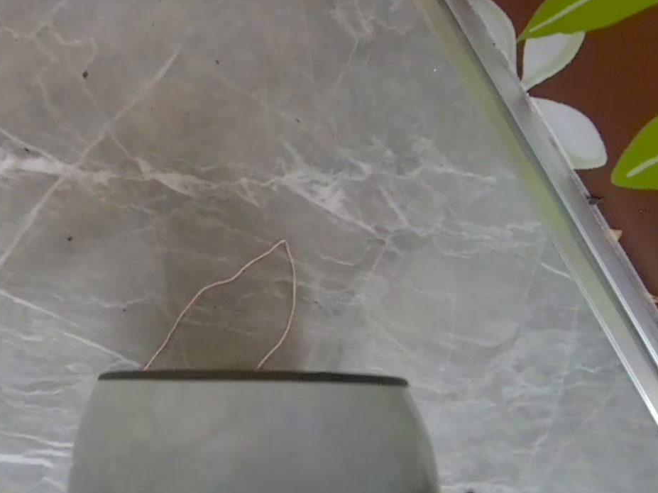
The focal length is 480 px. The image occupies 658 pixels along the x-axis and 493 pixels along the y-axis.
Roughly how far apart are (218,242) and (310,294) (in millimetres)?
40

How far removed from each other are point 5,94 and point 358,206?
146mm

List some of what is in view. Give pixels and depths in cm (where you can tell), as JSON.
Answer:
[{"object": "alu rail", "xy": [558, 192]}, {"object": "alarm clock", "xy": [251, 451], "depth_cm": 8.3}]

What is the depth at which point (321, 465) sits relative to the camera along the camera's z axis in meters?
0.086

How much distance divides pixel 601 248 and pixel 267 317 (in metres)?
0.188

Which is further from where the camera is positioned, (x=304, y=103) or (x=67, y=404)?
(x=304, y=103)

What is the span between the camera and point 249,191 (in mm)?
188

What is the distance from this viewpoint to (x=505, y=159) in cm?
22.3

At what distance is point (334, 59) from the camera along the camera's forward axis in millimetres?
208

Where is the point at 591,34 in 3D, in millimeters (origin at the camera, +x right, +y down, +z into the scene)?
(108, -86, 249)

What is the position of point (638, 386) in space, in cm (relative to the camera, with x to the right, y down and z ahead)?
(11.6, 5.2, 22.5)

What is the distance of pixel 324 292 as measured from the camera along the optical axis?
0.628ft

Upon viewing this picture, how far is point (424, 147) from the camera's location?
8.39 inches

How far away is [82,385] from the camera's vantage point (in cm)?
15.8

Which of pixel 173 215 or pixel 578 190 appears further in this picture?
pixel 578 190

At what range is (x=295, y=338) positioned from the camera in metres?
0.185

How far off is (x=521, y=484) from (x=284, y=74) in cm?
17.5

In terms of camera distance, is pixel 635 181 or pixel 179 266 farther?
pixel 635 181
